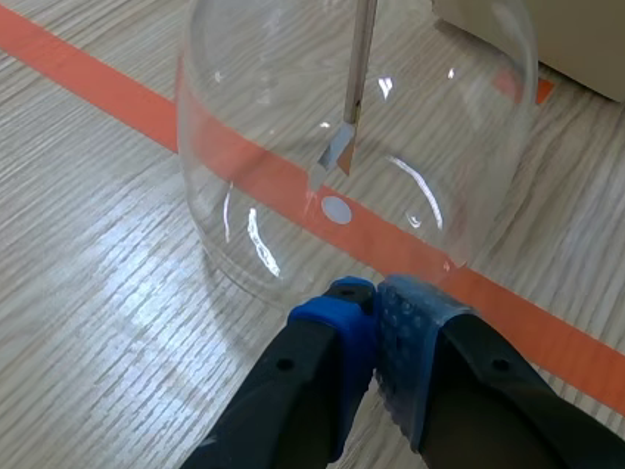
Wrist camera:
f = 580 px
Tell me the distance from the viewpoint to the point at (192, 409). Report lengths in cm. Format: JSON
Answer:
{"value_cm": 15.7}
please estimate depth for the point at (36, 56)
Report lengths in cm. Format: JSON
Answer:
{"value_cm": 24.2}
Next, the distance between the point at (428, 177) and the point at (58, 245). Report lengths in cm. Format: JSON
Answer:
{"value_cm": 13.2}
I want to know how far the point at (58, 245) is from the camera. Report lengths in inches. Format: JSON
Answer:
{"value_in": 7.4}
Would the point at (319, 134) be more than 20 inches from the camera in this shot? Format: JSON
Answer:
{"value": false}
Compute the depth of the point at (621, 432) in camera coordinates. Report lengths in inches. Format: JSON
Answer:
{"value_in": 6.3}
